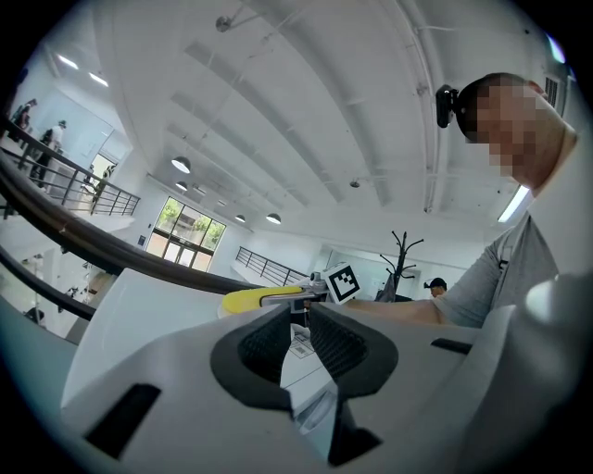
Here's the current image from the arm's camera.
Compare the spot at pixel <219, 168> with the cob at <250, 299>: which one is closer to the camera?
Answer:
The cob at <250, 299>
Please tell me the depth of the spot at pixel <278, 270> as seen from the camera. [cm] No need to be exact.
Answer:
Around 533 cm
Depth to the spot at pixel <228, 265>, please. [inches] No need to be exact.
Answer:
Around 261 in
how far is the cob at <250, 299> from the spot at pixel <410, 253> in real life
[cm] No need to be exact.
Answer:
Around 430 cm
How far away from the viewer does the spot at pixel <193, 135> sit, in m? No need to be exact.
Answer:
Around 3.21 m
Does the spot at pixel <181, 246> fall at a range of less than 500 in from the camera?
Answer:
Yes
